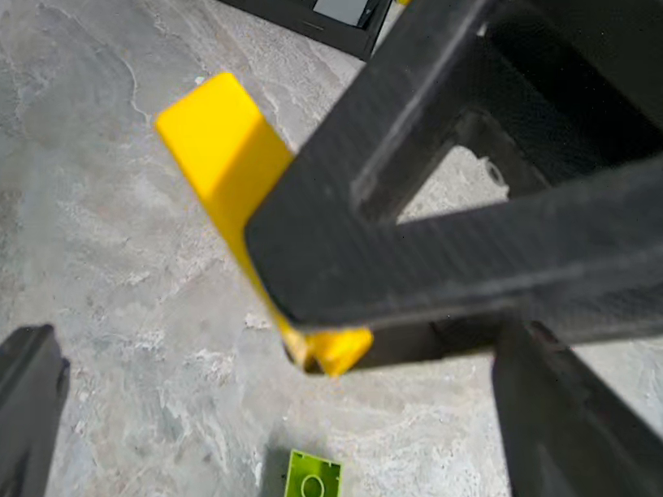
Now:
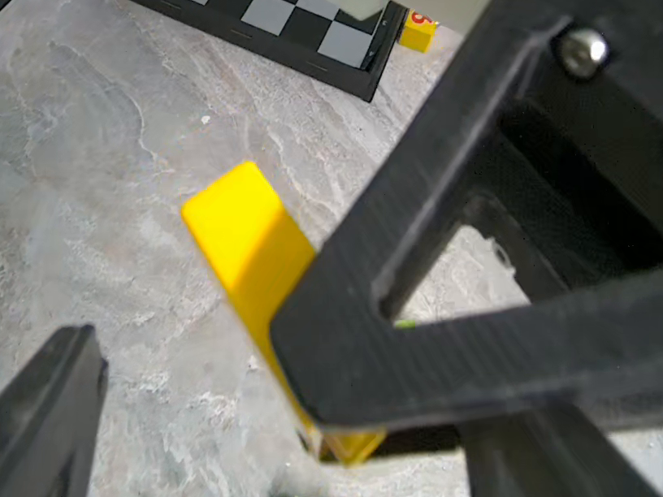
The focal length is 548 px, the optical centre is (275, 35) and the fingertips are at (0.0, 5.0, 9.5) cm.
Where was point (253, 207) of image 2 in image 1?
[231, 118]
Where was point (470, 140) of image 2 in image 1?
[457, 36]
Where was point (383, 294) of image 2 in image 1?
[364, 196]
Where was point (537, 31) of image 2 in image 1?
out of view
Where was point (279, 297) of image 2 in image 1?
[254, 202]
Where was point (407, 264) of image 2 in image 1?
[391, 169]
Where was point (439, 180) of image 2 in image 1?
[425, 78]
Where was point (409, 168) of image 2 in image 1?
[391, 67]
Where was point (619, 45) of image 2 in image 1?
out of view
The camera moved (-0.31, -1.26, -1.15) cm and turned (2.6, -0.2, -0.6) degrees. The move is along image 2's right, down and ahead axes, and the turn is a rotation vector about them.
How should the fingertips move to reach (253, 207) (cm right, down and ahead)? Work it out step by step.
Match in image 1: (231, 118)
Lens distortion: small, but non-square pixels can throw off triangulation
Depth by eye ~ 9.9 cm
Right of the camera ~ -0.4 cm
Down from the camera ~ 2.9 cm
From the fingertips = (right, down, depth) - fingertips = (-0.4, 2.9, 9.9) - (0.0, 5.0, 9.5) = (-0.4, -2.1, 0.4) cm
Between the fingers? maybe
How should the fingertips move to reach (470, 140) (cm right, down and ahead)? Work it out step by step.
Match in image 1: (457, 36)
Lens distortion: small, but non-square pixels can throw off triangulation
Depth by eye ~ 8.8 cm
Right of the camera = (x - centre x) * depth / focal length = (470 - 275) * 8.8 / 548 = 3.1 cm
Down from the camera = (y - centre y) * depth / focal length = (140 - 35) * 8.8 / 548 = 1.7 cm
From the fingertips = (right, down, depth) - fingertips = (3.1, 1.7, 8.8) - (0.0, 5.0, 9.5) = (3.1, -3.3, -0.7) cm
Between the fingers? no
